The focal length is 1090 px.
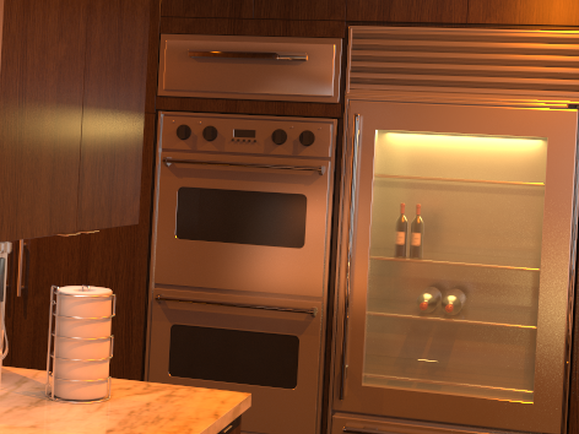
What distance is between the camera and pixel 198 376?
449 cm

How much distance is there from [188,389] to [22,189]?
94 centimetres

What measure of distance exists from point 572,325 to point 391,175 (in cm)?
96

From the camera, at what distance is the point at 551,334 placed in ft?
13.6

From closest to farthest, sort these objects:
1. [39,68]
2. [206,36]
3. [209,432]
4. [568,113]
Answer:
[39,68]
[209,432]
[568,113]
[206,36]

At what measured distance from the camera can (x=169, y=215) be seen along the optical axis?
4489 millimetres

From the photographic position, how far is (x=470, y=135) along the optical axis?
4212 millimetres

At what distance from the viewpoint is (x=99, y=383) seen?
9.57ft

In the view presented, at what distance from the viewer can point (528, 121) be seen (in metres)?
4.14

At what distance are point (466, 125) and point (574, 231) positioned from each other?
1.86ft

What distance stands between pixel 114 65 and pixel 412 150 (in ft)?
5.43

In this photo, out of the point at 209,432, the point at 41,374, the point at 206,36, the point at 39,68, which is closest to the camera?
the point at 39,68

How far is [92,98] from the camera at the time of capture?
2.79 metres

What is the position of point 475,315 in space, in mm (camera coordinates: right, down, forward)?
(717, 379, 4239)

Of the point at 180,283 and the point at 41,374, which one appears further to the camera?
the point at 180,283

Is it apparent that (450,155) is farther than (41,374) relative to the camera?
Yes

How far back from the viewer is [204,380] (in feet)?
14.7

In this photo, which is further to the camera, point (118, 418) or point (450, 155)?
point (450, 155)

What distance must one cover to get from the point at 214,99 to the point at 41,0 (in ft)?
6.51

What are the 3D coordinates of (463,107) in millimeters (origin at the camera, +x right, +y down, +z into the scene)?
(668, -424, 4188)

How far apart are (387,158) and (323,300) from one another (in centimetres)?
62

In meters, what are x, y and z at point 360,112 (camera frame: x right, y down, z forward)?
(0.28, -0.41, 4.28)

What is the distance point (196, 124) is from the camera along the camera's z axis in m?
4.44
